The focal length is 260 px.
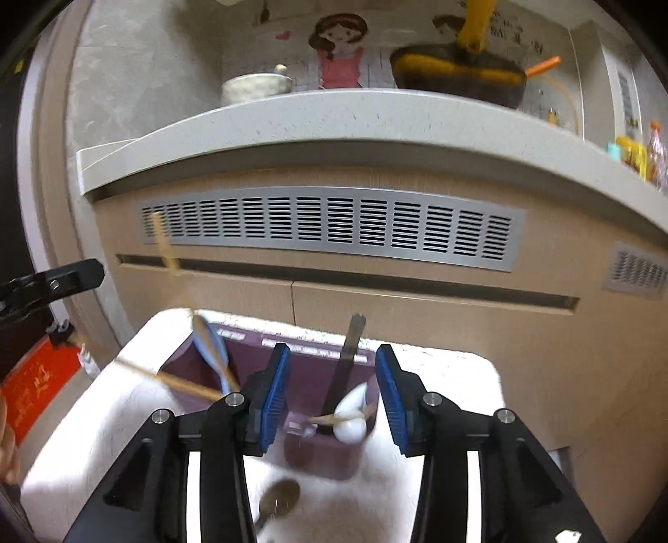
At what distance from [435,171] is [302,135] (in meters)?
0.14

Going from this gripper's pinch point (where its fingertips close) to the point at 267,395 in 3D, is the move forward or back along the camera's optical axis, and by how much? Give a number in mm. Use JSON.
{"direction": "back", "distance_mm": 46}

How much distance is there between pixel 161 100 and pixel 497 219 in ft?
2.80

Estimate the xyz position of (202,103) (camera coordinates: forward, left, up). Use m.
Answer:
(0.641, 0.452, 0.622)

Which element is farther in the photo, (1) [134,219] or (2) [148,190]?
(1) [134,219]

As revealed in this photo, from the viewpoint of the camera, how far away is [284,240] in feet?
1.05

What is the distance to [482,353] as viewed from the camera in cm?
33.2

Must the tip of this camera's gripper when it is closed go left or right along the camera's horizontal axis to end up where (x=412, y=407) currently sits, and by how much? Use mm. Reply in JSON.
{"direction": "right", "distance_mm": 26}

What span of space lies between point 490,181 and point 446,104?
99 millimetres

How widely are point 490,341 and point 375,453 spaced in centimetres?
22.9

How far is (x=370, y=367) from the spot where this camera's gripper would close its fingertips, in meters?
0.09

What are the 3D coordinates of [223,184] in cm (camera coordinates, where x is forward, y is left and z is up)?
(29.9, 14.3, 12.9)

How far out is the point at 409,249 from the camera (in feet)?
0.95

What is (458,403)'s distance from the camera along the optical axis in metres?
0.26

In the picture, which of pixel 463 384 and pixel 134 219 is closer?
pixel 463 384

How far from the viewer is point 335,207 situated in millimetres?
284

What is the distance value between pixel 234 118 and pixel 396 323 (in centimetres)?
33.0

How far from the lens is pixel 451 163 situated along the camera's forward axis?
0.23 meters

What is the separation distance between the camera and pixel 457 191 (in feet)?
0.80

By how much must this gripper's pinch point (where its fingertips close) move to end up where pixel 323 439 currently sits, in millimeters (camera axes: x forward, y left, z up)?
(17, 7, -65)

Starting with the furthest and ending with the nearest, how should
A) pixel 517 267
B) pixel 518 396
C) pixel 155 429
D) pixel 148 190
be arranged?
pixel 518 396
pixel 148 190
pixel 517 267
pixel 155 429

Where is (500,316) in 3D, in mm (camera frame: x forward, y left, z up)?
(300, -231, -46)

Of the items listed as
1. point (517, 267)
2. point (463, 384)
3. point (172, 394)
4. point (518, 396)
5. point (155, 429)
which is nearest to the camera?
point (155, 429)

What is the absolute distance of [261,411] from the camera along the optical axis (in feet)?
0.25

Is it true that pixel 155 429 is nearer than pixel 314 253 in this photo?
Yes

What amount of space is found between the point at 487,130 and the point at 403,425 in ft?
0.85

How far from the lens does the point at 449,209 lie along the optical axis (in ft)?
0.84
